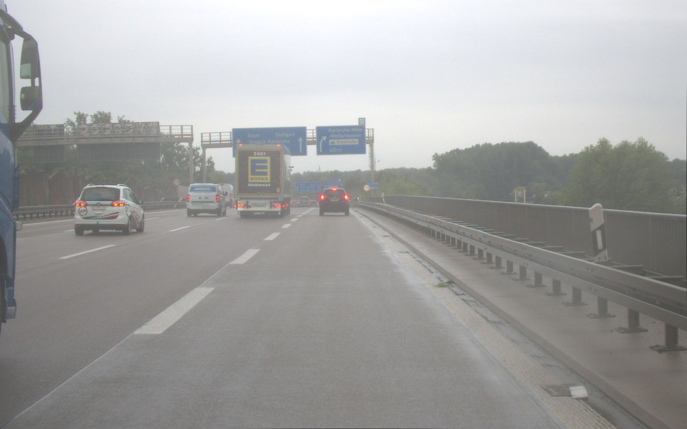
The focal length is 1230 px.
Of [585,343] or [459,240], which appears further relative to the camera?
[459,240]

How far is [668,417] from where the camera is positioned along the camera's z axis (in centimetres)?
770

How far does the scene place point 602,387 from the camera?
29.6ft

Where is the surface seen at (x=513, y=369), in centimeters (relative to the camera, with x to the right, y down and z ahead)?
(147, 135, 1046)

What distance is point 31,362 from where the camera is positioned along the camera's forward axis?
10.9m

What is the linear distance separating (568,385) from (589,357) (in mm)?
815

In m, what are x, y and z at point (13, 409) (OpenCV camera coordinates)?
(-2.29, 1.39, 8.59)

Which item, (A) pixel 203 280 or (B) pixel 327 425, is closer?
(B) pixel 327 425

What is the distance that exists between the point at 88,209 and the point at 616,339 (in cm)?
2873

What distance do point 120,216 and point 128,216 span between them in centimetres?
27

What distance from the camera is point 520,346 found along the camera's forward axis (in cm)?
1191

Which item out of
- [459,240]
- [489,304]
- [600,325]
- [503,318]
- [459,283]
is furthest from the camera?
[459,240]

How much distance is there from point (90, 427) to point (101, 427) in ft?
0.23

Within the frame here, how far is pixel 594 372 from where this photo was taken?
970cm

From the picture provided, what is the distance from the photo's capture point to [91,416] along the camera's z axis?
8428 mm

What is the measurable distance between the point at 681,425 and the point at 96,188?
1269 inches

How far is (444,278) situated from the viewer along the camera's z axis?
20517mm

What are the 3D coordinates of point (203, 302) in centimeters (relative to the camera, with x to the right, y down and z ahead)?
(-185, 123, 1647)

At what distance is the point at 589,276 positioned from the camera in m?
12.1

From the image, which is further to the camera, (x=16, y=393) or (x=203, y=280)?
(x=203, y=280)

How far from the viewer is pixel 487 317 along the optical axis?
14494mm

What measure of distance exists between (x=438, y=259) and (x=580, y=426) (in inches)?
661

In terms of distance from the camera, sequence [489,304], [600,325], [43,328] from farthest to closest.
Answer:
[489,304]
[43,328]
[600,325]
